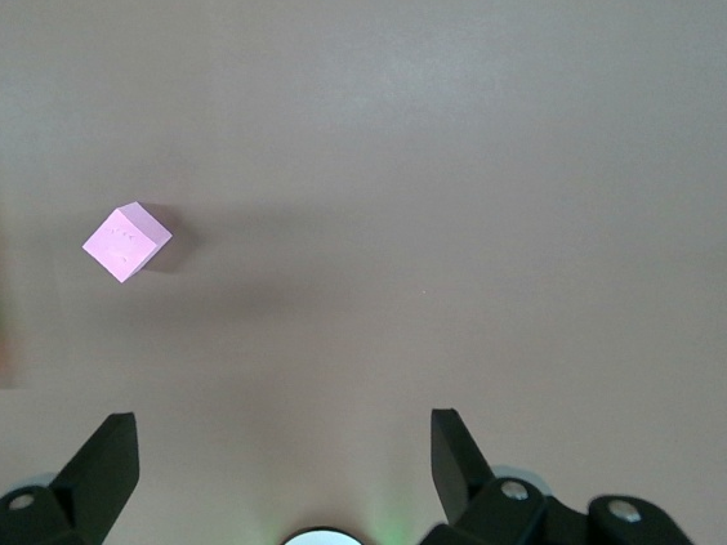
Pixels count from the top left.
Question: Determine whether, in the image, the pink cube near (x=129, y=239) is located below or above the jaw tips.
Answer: above

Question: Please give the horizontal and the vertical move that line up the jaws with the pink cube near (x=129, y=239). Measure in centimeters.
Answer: left by 19.3cm, up by 1.3cm

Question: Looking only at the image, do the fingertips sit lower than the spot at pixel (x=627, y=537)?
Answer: no

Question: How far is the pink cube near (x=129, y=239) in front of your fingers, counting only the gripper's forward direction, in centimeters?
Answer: 39.3cm

